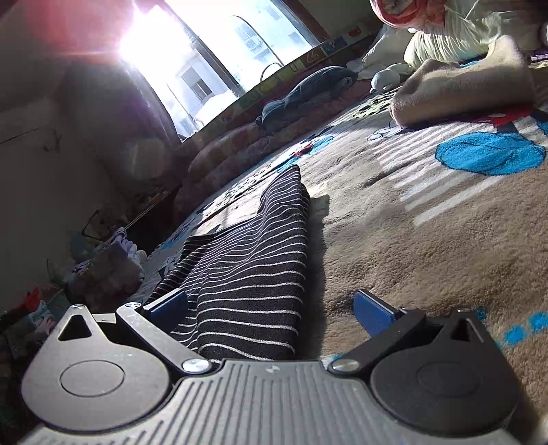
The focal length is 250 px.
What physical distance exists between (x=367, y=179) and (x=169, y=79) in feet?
6.727

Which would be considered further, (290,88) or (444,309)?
(290,88)

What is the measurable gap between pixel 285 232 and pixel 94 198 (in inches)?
89.07

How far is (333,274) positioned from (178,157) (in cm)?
190.0

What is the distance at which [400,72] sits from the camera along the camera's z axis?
0.749m

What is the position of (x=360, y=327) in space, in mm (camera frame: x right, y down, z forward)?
(48, 51, 121)

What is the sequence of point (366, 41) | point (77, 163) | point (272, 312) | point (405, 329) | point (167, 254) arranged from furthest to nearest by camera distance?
point (77, 163) → point (366, 41) → point (167, 254) → point (272, 312) → point (405, 329)

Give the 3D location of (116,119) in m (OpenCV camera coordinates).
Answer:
(-1.308, -0.955, 1.751)

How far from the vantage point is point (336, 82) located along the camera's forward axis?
106.1 centimetres

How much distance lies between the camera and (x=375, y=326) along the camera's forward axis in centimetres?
9.5

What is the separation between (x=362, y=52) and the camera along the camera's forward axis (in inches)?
49.45

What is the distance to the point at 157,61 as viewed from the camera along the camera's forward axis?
5.284ft

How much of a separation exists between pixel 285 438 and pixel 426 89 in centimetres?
41.4

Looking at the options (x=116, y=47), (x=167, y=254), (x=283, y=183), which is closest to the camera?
(x=283, y=183)

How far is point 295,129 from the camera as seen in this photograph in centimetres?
116.5

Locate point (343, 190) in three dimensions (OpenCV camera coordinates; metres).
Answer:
(0.088, -0.048, 0.293)

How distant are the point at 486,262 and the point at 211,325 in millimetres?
166

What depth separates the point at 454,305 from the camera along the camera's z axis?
9.1 centimetres

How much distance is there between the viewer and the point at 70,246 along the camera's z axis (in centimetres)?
149.8

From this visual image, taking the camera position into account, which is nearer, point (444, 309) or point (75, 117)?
point (444, 309)

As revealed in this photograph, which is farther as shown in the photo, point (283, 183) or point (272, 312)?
point (283, 183)

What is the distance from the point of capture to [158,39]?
1508 millimetres

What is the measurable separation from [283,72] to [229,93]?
460mm
